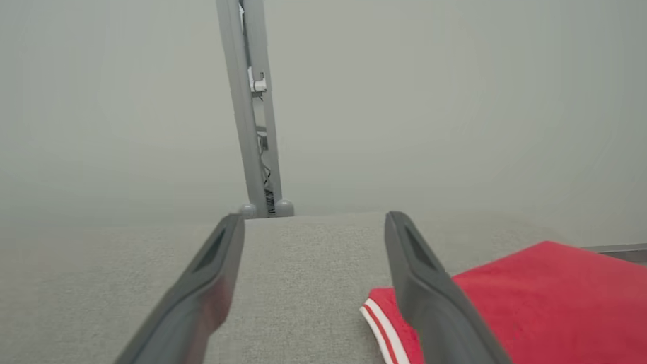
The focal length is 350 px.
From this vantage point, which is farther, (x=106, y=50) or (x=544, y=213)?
(x=544, y=213)

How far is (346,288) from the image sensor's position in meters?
0.310

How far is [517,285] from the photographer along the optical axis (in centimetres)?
23.1

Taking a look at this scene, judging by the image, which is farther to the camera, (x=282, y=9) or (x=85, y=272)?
(x=282, y=9)

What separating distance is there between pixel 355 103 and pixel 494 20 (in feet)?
0.904

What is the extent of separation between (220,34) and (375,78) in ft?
0.939

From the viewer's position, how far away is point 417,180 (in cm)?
73.7

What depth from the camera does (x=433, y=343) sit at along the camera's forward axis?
74 mm

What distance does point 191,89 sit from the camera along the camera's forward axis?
64.2cm

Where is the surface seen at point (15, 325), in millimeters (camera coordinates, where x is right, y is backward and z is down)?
(-271, -287, 126)

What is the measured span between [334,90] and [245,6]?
0.212m

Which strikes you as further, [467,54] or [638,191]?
[638,191]

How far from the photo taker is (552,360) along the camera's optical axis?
19.0cm

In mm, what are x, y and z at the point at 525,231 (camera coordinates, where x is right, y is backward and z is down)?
(224, -394, 55)

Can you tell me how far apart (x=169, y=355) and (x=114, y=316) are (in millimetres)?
281

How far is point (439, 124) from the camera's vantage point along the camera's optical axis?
69.2 cm

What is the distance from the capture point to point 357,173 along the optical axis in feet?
2.388

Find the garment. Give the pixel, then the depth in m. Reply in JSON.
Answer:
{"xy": [585, 335], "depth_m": 0.194}
